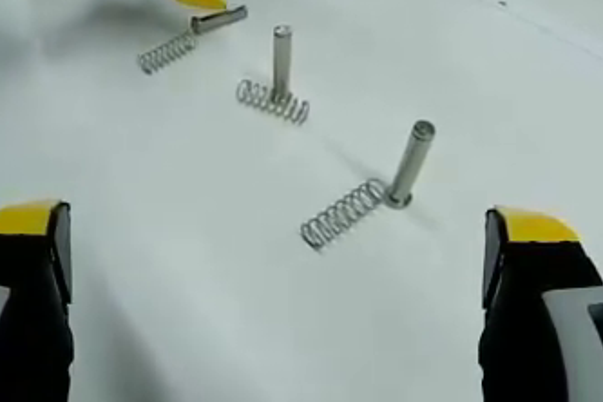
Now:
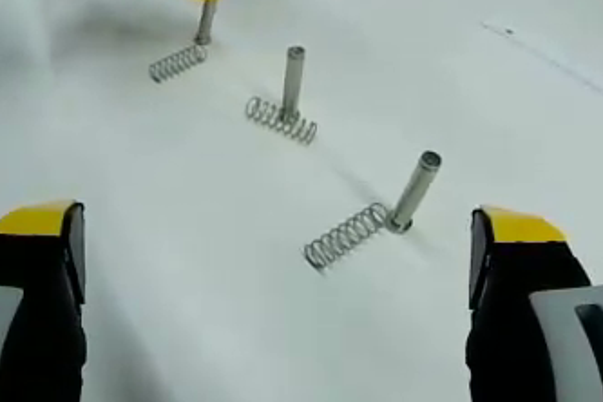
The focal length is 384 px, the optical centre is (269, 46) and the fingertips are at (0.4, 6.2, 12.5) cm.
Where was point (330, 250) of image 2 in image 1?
[328, 229]
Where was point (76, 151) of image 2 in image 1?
[70, 147]
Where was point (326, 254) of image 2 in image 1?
[324, 233]
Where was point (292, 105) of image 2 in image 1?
[283, 86]
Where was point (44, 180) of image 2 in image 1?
[40, 179]
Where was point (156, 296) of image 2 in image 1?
[152, 286]
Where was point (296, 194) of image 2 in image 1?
[289, 175]
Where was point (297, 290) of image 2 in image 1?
[295, 271]
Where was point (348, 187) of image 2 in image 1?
[343, 164]
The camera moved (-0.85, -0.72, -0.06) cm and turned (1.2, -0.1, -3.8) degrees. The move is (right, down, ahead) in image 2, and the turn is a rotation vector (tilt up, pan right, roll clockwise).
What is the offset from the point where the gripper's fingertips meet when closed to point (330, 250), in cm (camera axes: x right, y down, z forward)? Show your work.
In image 1: (328, 229)
Lens distortion: too large to triangulate
Depth by eye ≈ 18.7 cm
Right of the camera ≈ 3.3 cm
Down from the camera ≈ 11.2 cm
From the fingertips = (right, down, depth) - fingertips = (3.3, 11.2, 18.7) - (0.4, 6.2, 12.5) = (2.9, 5.0, 6.2) cm
Is that point where the fingertips would close? no
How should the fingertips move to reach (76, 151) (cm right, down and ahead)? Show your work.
In image 1: (70, 147)
Lens distortion: too large to triangulate
Depth by eye ≈ 23.2 cm
Right of the camera ≈ -13.2 cm
Down from the camera ≈ 7.2 cm
From the fingertips = (right, down, depth) - fingertips = (-13.2, 7.2, 23.2) - (0.4, 6.2, 12.5) = (-13.6, 1.0, 10.7) cm
Is that point where the fingertips would close? no
